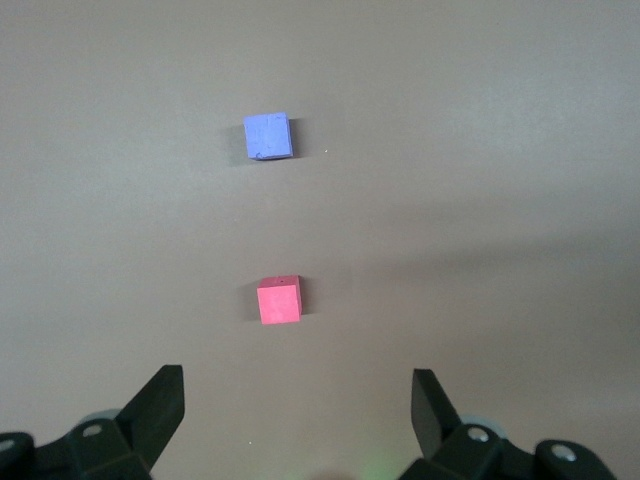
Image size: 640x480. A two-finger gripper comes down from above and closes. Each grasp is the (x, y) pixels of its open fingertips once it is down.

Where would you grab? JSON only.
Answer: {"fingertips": [[256, 301], [306, 295]]}

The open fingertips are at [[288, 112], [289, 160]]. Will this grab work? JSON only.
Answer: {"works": true}

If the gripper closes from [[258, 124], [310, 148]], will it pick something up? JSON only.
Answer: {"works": false, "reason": "finger_hits_object"}

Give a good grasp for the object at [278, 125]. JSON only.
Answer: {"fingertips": [[243, 141], [297, 135]]}

